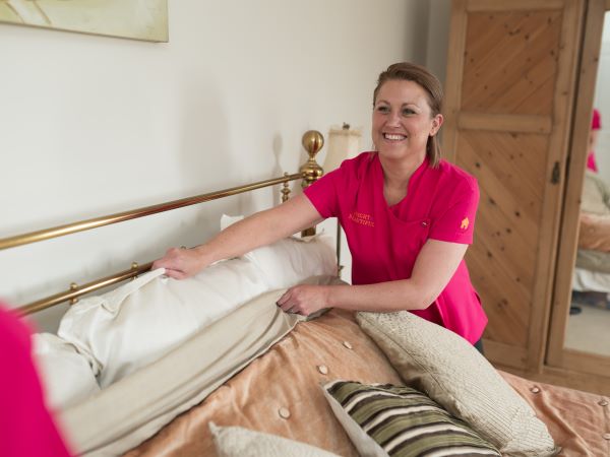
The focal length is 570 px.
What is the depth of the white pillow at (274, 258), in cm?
169.6
